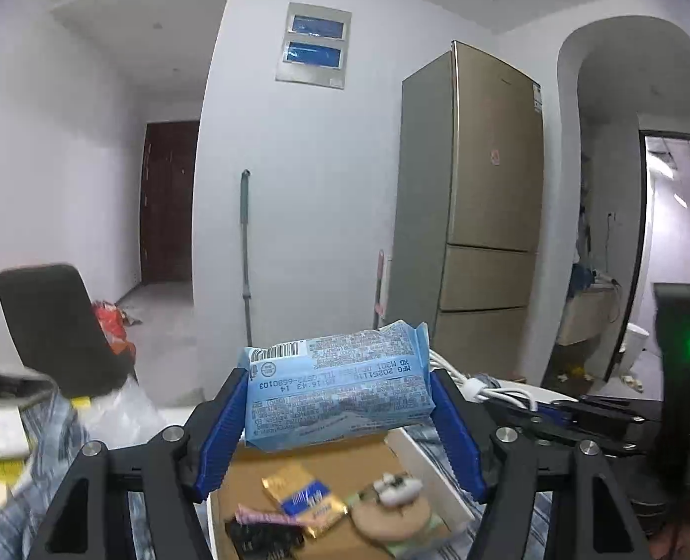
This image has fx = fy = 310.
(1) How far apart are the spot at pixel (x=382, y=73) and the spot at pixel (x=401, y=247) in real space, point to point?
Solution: 3.0 ft
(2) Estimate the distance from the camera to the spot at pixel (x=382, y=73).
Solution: 4.3 ft
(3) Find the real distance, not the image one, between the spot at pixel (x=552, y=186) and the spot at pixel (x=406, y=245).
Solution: 3.0 ft
